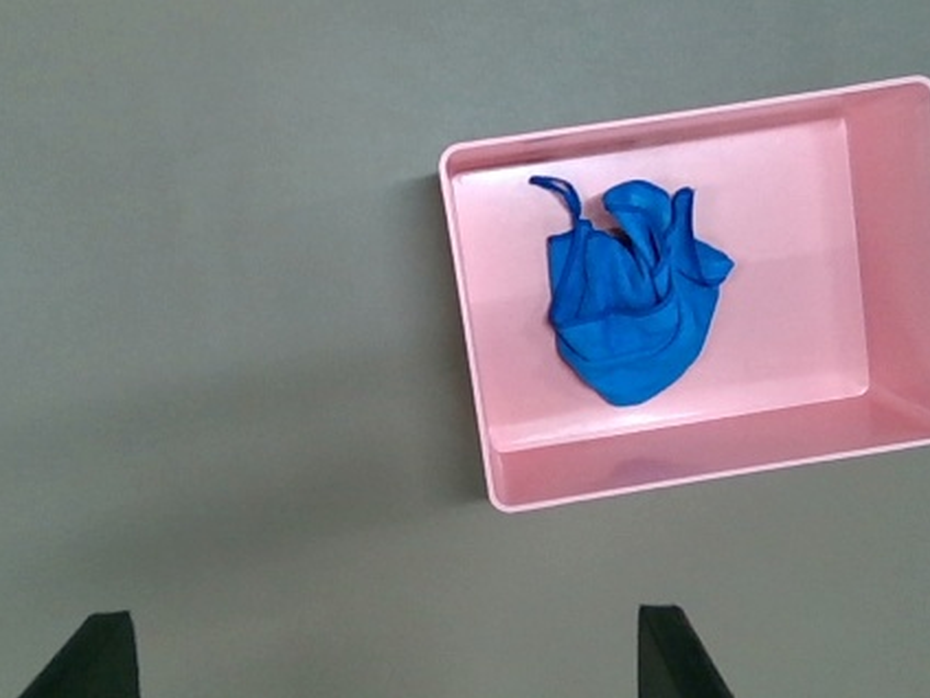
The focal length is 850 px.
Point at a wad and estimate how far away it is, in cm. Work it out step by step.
Position in the image: (632, 312)
Opposite edges: (625, 183), (656, 394)
Size in the image = √((656 - 625)² + (394 - 183)²) = 213 px
Real size ≈ 15.9 cm
Distance from the camera = focal length × real size / size in the image = 850 × 15.9 / 213 = 63.5 cm
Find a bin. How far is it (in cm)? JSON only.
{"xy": [832, 279], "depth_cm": 64.5}
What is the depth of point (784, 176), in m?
0.634
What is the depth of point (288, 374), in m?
0.644
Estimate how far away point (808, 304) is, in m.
0.647
